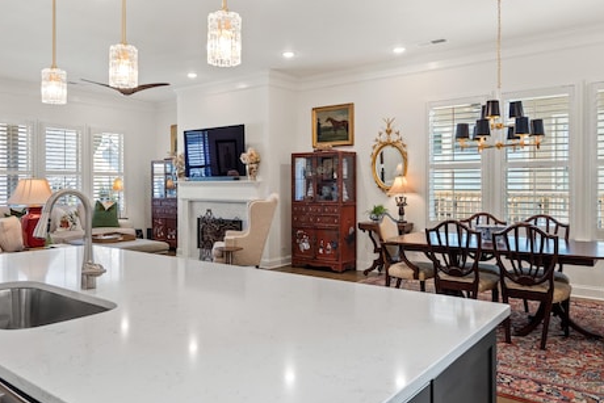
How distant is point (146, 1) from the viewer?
13.7 feet

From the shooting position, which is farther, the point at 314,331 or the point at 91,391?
the point at 314,331

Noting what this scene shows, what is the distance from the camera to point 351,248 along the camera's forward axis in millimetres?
6885

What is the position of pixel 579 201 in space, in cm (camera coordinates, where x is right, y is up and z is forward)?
(288, 1, 545)

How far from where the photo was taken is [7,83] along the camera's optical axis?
7.08 metres

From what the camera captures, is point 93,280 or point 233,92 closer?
point 93,280

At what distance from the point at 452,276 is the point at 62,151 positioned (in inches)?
256

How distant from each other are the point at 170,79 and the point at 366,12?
3722 millimetres

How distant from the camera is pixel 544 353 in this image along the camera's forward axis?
368 cm

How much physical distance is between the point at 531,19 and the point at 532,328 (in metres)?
2.95

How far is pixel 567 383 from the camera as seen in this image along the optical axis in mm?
3171

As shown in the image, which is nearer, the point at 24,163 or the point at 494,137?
the point at 494,137

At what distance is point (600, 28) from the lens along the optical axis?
5.22 m

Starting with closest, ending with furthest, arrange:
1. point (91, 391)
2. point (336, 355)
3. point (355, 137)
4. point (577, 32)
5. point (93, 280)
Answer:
1. point (91, 391)
2. point (336, 355)
3. point (93, 280)
4. point (577, 32)
5. point (355, 137)

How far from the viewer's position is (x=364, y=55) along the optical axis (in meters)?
6.22

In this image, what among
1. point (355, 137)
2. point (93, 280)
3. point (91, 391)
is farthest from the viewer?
point (355, 137)

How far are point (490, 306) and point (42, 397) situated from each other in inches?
48.2

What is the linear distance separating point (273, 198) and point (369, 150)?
1.89 m

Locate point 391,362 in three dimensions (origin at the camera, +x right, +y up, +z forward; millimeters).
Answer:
(183, -333, 1067)

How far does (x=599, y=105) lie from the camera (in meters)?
5.32

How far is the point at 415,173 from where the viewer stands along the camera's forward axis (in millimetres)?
6469

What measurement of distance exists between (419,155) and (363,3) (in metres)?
2.53

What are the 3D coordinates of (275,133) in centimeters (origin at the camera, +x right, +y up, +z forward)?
(-39, 98, 704)
